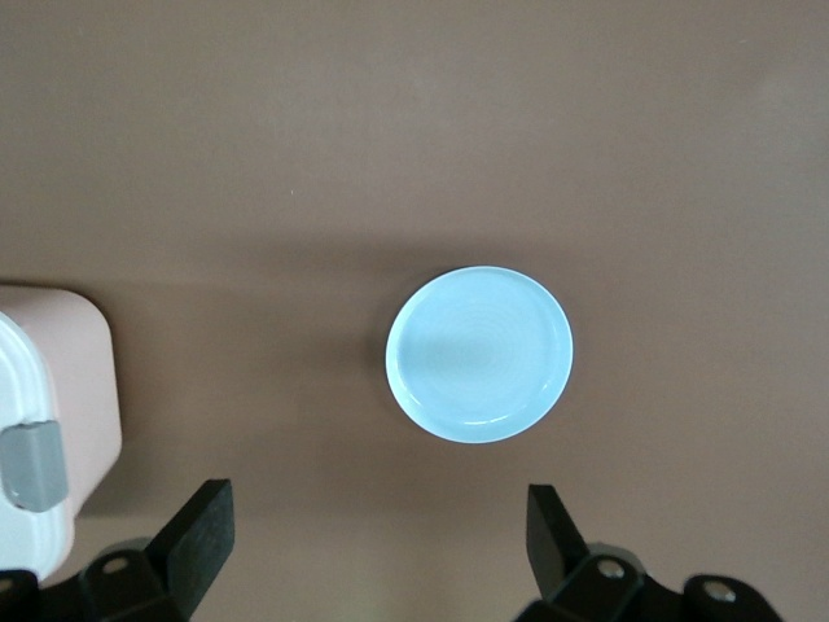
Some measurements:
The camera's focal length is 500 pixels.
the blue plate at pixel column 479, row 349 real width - 0.184 m.
